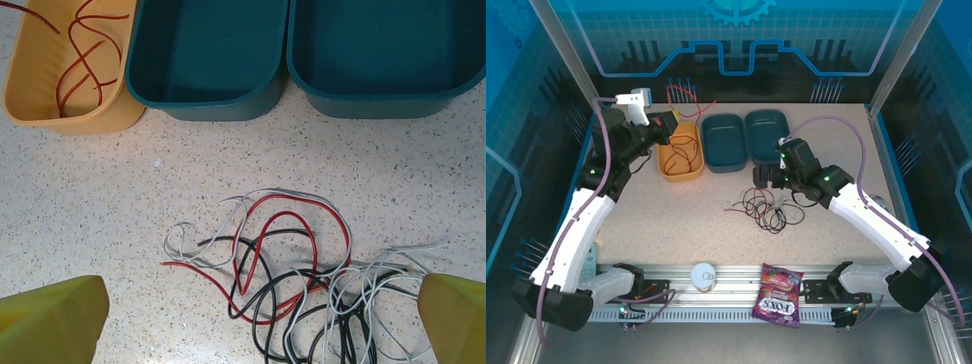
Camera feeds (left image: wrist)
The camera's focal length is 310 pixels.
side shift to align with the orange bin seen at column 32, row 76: 28.4 cm left.
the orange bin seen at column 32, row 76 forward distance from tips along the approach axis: 33.3 cm.
